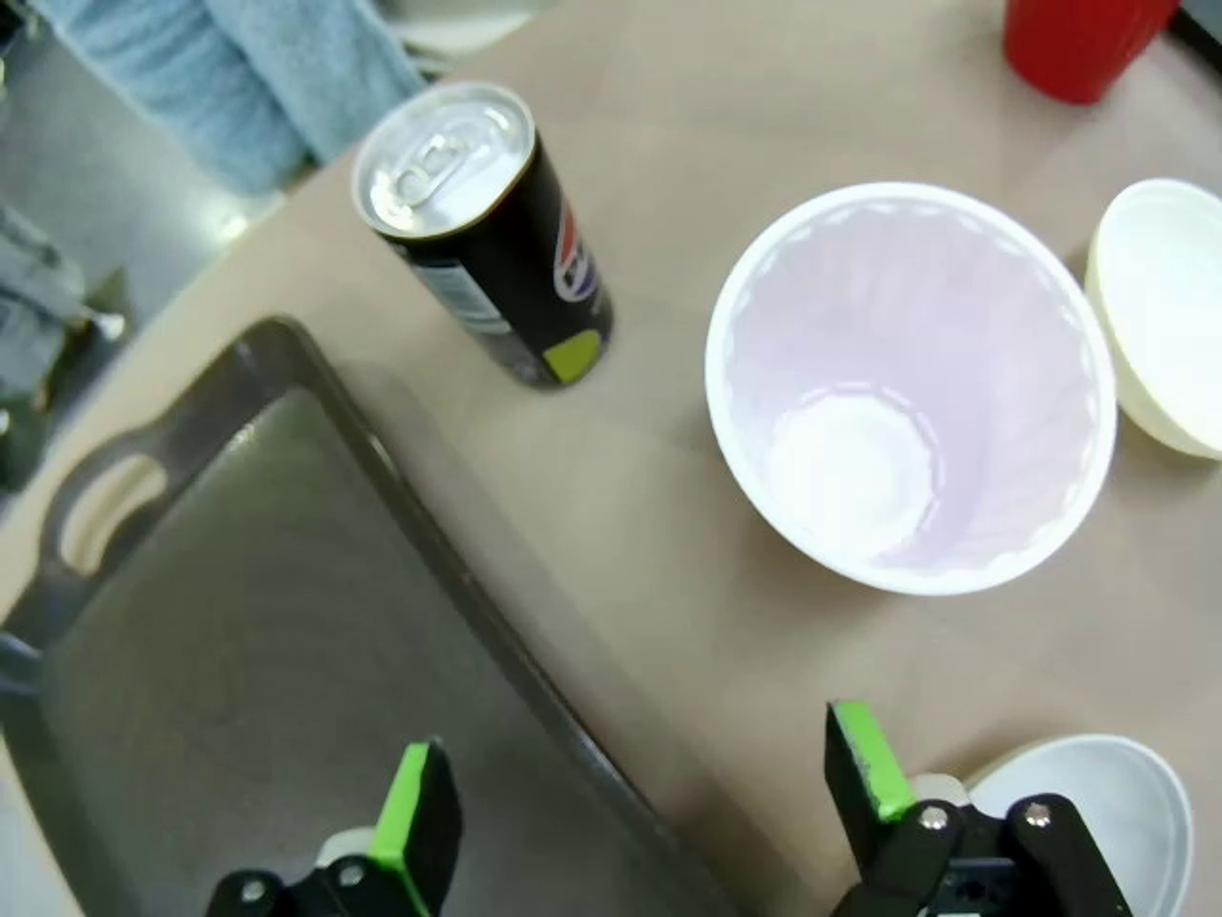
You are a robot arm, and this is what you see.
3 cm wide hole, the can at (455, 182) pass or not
No.
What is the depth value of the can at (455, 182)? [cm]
15.8 cm.
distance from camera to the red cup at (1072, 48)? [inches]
8.6 in.
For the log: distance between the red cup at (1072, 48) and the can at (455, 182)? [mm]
279 mm.
